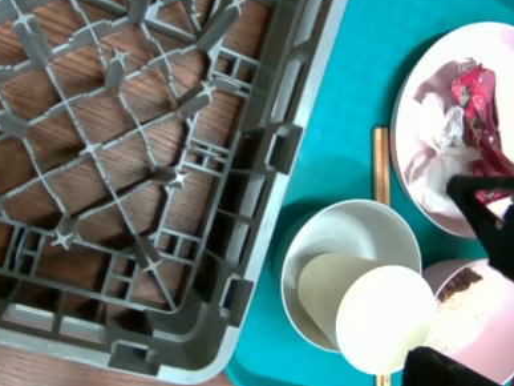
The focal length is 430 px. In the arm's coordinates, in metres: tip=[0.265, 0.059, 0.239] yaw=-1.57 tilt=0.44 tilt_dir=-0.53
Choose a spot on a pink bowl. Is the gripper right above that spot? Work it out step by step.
Pink bowl: pixel (496, 354)
Spot straight below the gripper: (124, 228)
Error right in the image ~ 0.335 m
Error up in the image ~ -0.121 m
Image right, in the arm's axes = (cos(yaw), sin(yaw)) = (cos(-1.57), sin(-1.57)) = (0.001, -1.000)
Image up, in the arm's axes = (-sin(yaw), cos(yaw)) = (1.000, 0.001)
Move = error right * image right + error up * image up = 0.335 * (0.001, -1.000) + (-0.121) * (1.000, 0.001) = (-0.121, -0.335) m
Target = tip + move = (0.265, 0.059) + (-0.121, -0.335) = (0.144, -0.276) m
Length of the move = sqrt((-0.121)**2 + (-0.335)**2) = 0.356 m
Lined up (within 0.02 m)? 0.356 >= 0.02, so no
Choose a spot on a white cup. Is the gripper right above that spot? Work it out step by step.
White cup: pixel (365, 297)
Spot straight below the gripper: (124, 228)
Error right in the image ~ 0.153 m
Error up in the image ~ -0.039 m
Image right, in the arm's axes = (cos(yaw), sin(yaw)) = (cos(-1.57), sin(-1.57)) = (0.001, -1.000)
Image up, in the arm's axes = (-sin(yaw), cos(yaw)) = (1.000, 0.001)
Move = error right * image right + error up * image up = 0.153 * (0.001, -1.000) + (-0.039) * (1.000, 0.001) = (-0.039, -0.153) m
Target = tip + move = (0.265, 0.059) + (-0.039, -0.153) = (0.226, -0.094) m
Length of the move = sqrt((-0.039)**2 + (-0.153)**2) = 0.158 m
Lined up (within 0.02 m)? 0.158 >= 0.02, so no
